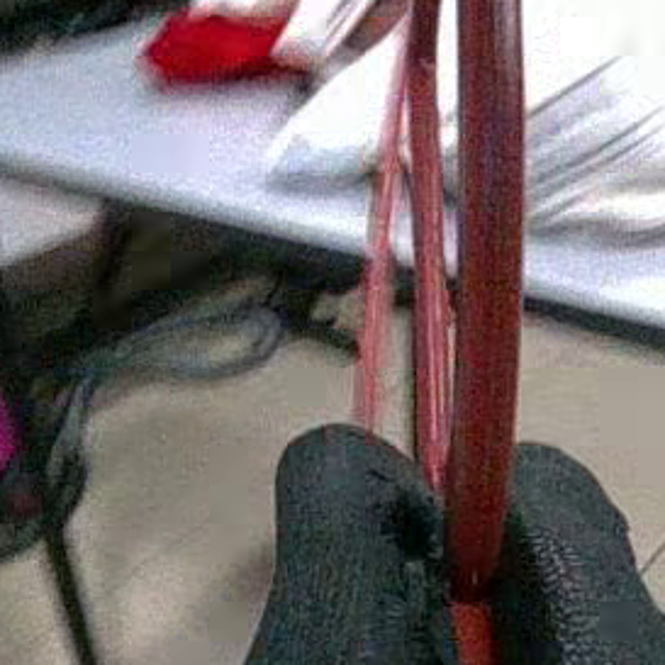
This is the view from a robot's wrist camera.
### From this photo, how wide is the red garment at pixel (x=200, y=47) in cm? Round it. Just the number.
4

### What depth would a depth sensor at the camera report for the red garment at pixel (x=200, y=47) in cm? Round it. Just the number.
69

